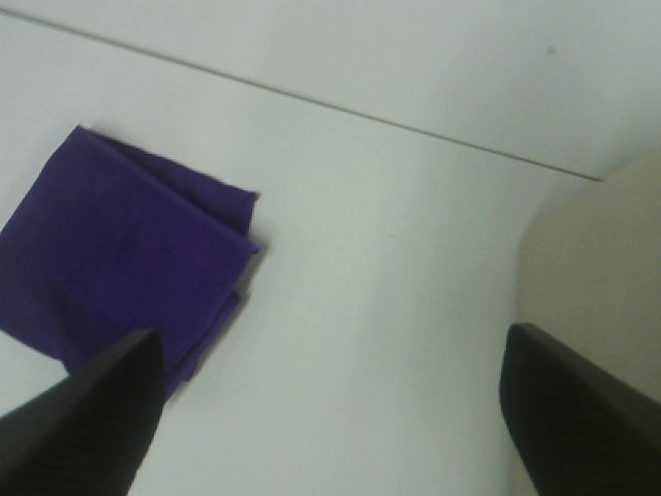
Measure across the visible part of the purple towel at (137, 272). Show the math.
True size ≈ 16.9 cm
Edges: (7, 222), (236, 310)
Apparent size = √((236 − 7)² + (310 − 222)²) = 245 px
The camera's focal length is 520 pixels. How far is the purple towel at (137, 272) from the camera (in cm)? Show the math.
Depth = focal length × true size / apparent size = 520 × 16.9 / 245 = 35.9 cm
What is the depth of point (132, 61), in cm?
40.2
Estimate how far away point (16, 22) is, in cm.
40.1
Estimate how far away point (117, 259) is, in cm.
36.1
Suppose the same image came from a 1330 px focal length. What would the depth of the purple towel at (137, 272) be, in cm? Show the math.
Depth = focal length × true size / apparent size = 1330 × 16.9 / 245 = 91.7 cm
